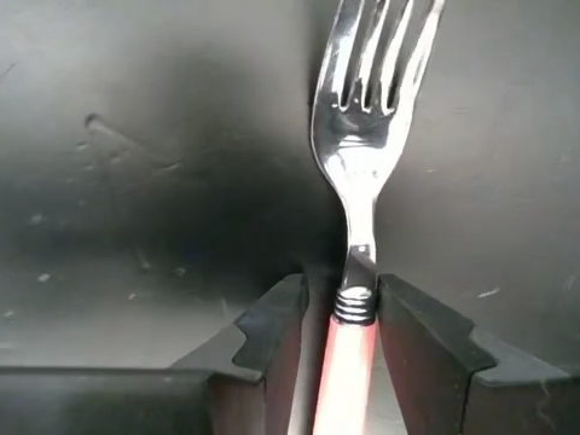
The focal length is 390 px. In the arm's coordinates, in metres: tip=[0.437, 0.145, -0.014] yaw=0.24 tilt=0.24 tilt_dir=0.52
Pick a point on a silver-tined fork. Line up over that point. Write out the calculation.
Silver-tined fork: pixel (360, 121)
Going straight down, the gripper lands at: (336, 289)
Gap right in the image: about 0.000 m
Gap up in the image: about 0.046 m
Image right, in the arm's axes = (cos(yaw), sin(yaw)) = (cos(0.24), sin(0.24)) = (0.971, 0.238)
Image up, in the arm's axes = (-sin(yaw), cos(yaw)) = (-0.238, 0.971)
Move = gap right * image right + gap up * image up = 0.000 * (0.971, 0.238) + 0.046 * (-0.238, 0.971) = (-0.011, 0.045) m
New position = tip + move = (0.437, 0.145) + (-0.011, 0.045) = (0.426, 0.190) m
Distance to move = sqrt((-0.011)^2 + 0.045^2) = 0.046 m
Already lined up (within 0.02 m)? 0.046 >= 0.02, so no
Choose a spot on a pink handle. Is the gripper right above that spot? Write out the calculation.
Pink handle: pixel (349, 352)
Going straight down, the gripper lands at: (336, 289)
Gap right in the image: about -0.002 m
Gap up in the image: about -0.008 m
Image right, in the arm's axes = (cos(yaw), sin(yaw)) = (cos(0.24), sin(0.24)) = (0.971, 0.238)
Image up, in the arm's axes = (-sin(yaw), cos(yaw)) = (-0.238, 0.971)
Move = gap right * image right + gap up * image up = -0.002 * (0.971, 0.238) + (-0.008) * (-0.238, 0.971) = (0.000, -0.008) m
New position = tip + move = (0.437, 0.145) + (0.000, -0.008) = (0.437, 0.137) m
Distance to move = sqrt(0.000^2 + (-0.008)^2) = 0.008 m
Lined up (within 0.02 m)? 0.008 < 0.02, so yes
